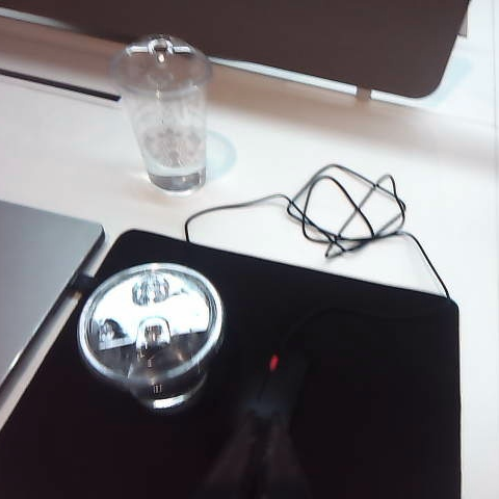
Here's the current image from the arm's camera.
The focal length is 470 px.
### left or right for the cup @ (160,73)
Left.

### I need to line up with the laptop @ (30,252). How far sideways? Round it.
27 centimetres left.

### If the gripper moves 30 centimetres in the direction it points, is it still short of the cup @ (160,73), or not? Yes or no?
Yes.

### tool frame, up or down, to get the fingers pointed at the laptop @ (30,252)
Down.

